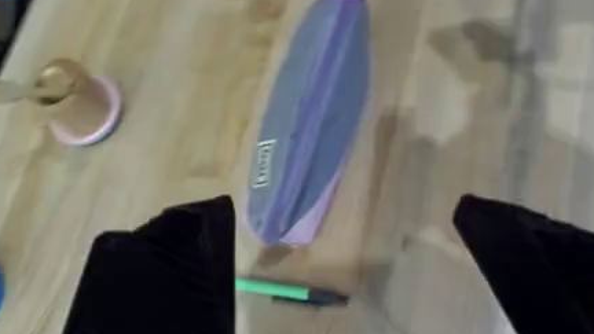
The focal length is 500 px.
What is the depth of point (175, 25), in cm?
55.5
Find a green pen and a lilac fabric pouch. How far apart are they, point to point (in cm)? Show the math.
Green pen: pixel (315, 297), depth ≈ 42.2 cm
Lilac fabric pouch: pixel (322, 84), depth ≈ 39.2 cm
Difference across the image ≈ 17.4 cm
Depth difference = 42.2 - 39.2 = 3.0 cm
Straight-line distance = √(difference across the image² + depth difference²) = √(17.4² + 3.0²) = 17.7 cm
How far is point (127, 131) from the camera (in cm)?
52.6
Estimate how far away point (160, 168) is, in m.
0.504
